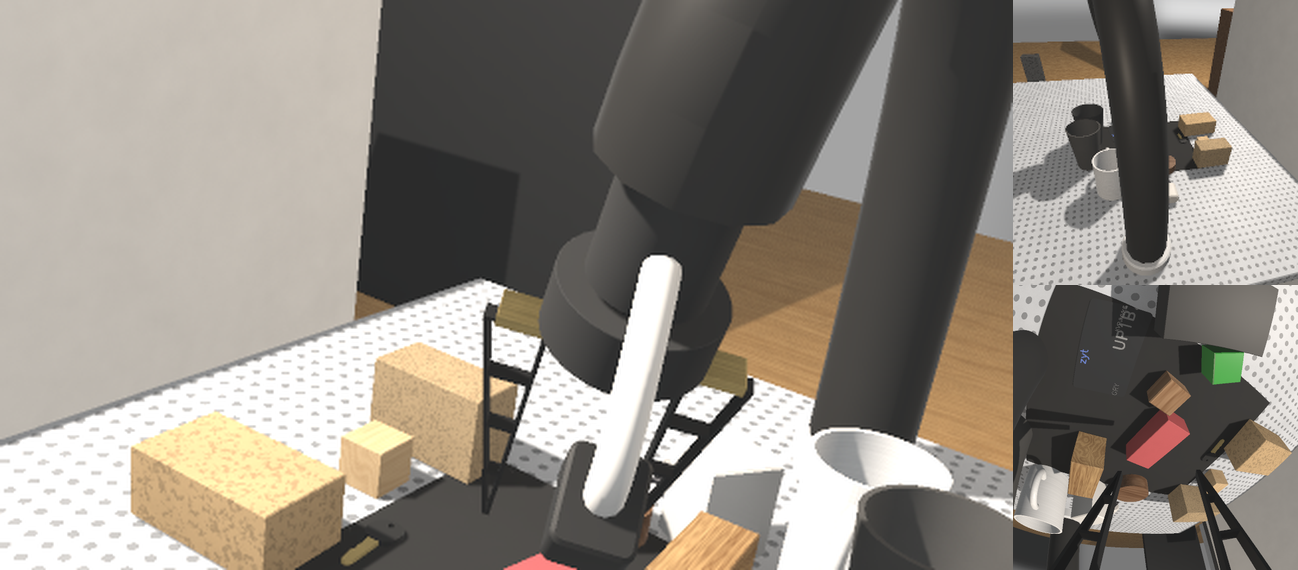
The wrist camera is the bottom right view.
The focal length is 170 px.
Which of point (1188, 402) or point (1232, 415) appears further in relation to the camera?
point (1232, 415)

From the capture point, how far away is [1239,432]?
224 millimetres

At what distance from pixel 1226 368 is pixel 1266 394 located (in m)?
0.107

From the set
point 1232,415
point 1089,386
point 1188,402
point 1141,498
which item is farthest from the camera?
point 1141,498

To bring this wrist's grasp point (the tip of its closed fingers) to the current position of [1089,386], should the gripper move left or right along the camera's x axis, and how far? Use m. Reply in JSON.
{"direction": "left", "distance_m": 0.067}

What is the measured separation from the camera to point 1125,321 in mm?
121

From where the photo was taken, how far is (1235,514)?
55.8 cm

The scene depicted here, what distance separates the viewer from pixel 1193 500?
0.912ft

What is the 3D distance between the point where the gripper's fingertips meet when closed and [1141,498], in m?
0.167

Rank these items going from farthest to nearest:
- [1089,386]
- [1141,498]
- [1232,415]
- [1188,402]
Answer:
1. [1141,498]
2. [1232,415]
3. [1188,402]
4. [1089,386]

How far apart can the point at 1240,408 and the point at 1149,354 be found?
0.134 metres

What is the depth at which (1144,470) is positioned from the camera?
0.254 metres

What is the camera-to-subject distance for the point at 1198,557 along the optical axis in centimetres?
171.3

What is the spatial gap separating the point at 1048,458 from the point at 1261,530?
64.4 centimetres

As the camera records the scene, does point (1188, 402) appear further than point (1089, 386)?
Yes

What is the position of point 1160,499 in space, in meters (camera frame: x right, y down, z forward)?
(0.010, 0.149, 0.332)

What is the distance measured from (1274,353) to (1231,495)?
0.355 m

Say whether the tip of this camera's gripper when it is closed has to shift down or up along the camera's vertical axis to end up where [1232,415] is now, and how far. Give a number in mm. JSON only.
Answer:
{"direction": "up", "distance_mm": 51}

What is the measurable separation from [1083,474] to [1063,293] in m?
0.176

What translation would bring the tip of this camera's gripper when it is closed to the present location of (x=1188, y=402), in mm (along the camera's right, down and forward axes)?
(33, -63, 58)

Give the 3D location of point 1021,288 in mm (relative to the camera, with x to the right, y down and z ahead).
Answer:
(-117, -122, 79)

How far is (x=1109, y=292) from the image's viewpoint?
105mm

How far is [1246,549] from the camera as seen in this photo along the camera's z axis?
61 mm

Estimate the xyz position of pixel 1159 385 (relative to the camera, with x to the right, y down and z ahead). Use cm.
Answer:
(0.3, -3.8, 15.2)

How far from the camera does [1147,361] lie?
0.148m

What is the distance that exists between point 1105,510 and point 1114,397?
0.172 meters
